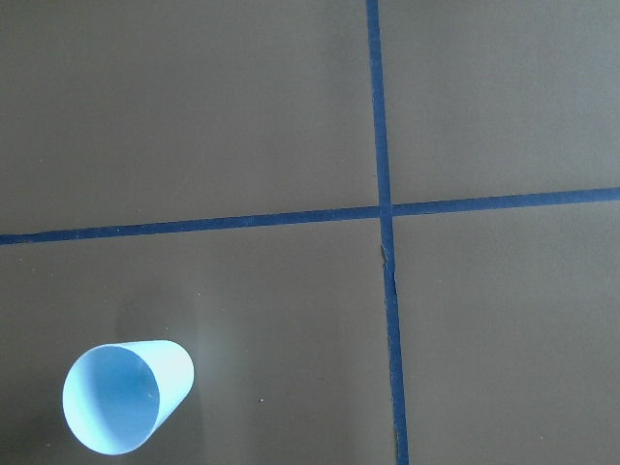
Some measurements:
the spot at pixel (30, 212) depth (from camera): 43 centimetres
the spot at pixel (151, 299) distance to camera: 41 centimetres
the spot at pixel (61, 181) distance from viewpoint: 43 centimetres
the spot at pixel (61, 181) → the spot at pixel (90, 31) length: 15 centimetres
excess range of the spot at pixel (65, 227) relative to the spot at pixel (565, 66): 6 centimetres
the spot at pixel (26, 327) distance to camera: 42 centimetres
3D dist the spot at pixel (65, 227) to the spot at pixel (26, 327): 10 centimetres
